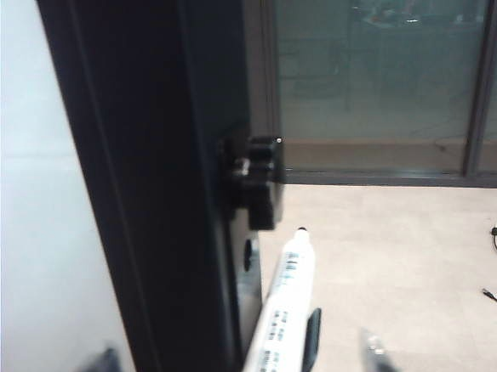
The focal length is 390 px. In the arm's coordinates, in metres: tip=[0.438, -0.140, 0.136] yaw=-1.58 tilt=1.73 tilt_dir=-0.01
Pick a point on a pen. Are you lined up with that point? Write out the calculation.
Pen: pixel (281, 328)
Where the gripper would land if it went straight down: (241, 352)
Gap right in the picture ≈ 0.010 m
Gap up in the picture ≈ 0.011 m
Picture right, in the arm's axes = (cos(yaw), sin(yaw)) = (cos(-1.58), sin(-1.58)) = (-0.009, -1.000)
Picture up, in the arm's axes = (-sin(yaw), cos(yaw)) = (1.000, -0.009)
Move = gap right × picture right + gap up × picture up = 0.010 × (-0.009, -1.000) + 0.011 × (1.000, -0.009) = (0.011, -0.010) m
Target = tip + move = (0.438, -0.140) + (0.011, -0.010) = (0.449, -0.150) m
Length of the move = √(0.011² + (-0.010)²) = 0.015 m
Lined up (within 0.02 m)? 0.015 < 0.02, so yes
